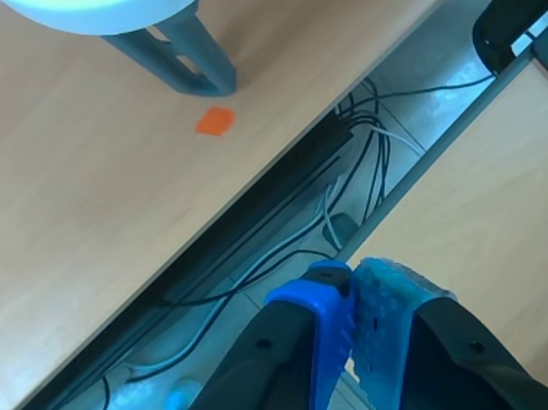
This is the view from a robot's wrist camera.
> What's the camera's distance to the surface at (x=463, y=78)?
Depth: 103.1 cm.
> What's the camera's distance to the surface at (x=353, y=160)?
Depth: 105.5 cm.
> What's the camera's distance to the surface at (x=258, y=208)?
Depth: 58.5 cm.
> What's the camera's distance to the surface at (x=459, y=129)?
Depth: 38.5 cm.
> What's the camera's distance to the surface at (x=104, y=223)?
Depth: 42.6 cm.
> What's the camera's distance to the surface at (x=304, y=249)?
Depth: 109.7 cm.
